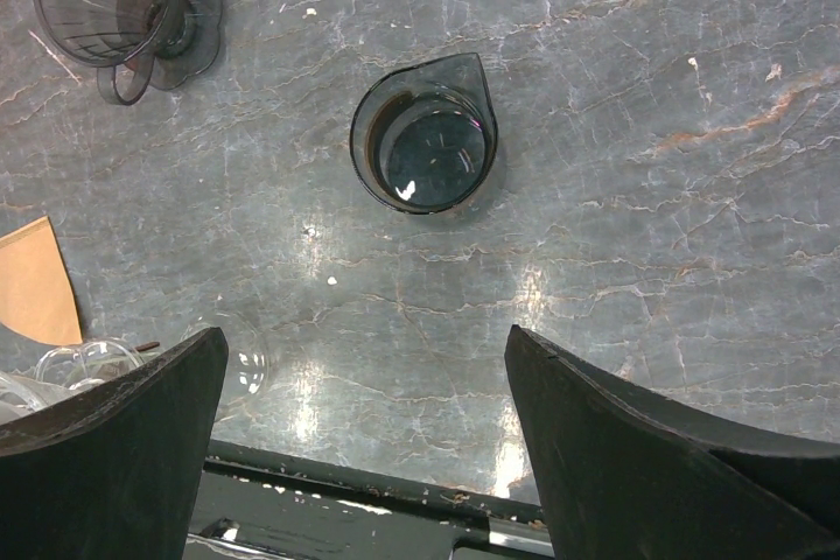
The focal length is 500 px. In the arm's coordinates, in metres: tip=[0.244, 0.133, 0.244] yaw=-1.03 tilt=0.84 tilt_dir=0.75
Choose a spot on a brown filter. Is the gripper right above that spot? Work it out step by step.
Brown filter: at (23, 280)
Where the gripper would land: (439, 282)
Gap right in the picture: about -0.378 m
Gap up in the picture: about 0.001 m
Picture right, in the arm's axes = (cos(yaw), sin(yaw)) = (cos(-1.03), sin(-1.03)) = (0.515, -0.857)
Picture up, in the arm's axes = (-sin(yaw), cos(yaw)) = (0.857, 0.515)
Move = gap right * picture right + gap up * picture up = -0.378 * (0.515, -0.857) + 0.001 * (0.857, 0.515) = (-0.194, 0.324) m
New position = tip + move = (0.244, 0.133) + (-0.194, 0.324) = (0.050, 0.457) m
Length of the move = sqrt((-0.194)^2 + 0.324^2) = 0.378 m
Lined up (within 0.02 m)? 0.378 >= 0.02, so no
